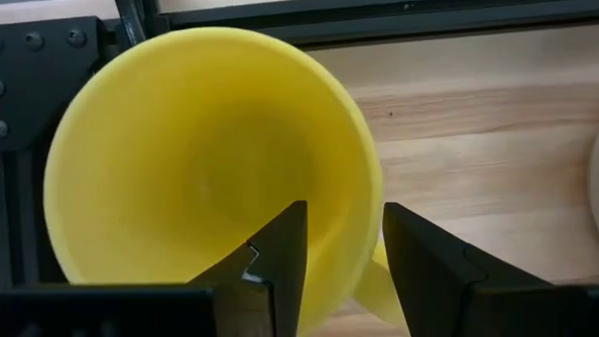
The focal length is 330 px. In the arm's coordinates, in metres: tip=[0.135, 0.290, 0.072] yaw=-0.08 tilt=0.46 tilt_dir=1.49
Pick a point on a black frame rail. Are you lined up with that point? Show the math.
Black frame rail: pixel (51, 85)
Where the gripper would land: (335, 207)
Gap right in the image ≈ -0.140 m
Gap up in the image ≈ 0.060 m
Image right, in the arm's axes = (cos(yaw), sin(yaw)) = (cos(-0.08), sin(-0.08)) = (0.997, -0.080)
Image up, in the arm's axes = (-sin(yaw), cos(yaw)) = (0.080, 0.997)
Move = gap right × image right + gap up × image up = -0.140 × (0.997, -0.080) + 0.060 × (0.080, 0.997) = (-0.135, 0.071) m
Target = tip + move = (0.135, 0.290) + (-0.135, 0.071) = (0.000, 0.361) m
Length of the move = √((-0.135)² + 0.071²) = 0.153 m
Lined up (within 0.02 m)? 0.153 ≥ 0.02, so no
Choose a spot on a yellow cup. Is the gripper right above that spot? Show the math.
Yellow cup: pixel (193, 155)
Where the gripper would land: (335, 207)
Gap right in the image ≈ -0.064 m
Gap up in the image ≈ 0.024 m
Image right, in the arm's axes = (cos(yaw), sin(yaw)) = (cos(-0.08), sin(-0.08)) = (0.997, -0.080)
Image up, in the arm's axes = (-sin(yaw), cos(yaw)) = (0.080, 0.997)
Move = gap right × image right + gap up × image up = -0.064 × (0.997, -0.080) + 0.024 × (0.080, 0.997) = (-0.062, 0.029) m
Target = tip + move = (0.135, 0.290) + (-0.062, 0.029) = (0.073, 0.319) m
Length of the move = √((-0.062)² + 0.029²) = 0.068 m
Lined up (within 0.02 m)? 0.068 ≥ 0.02, so no
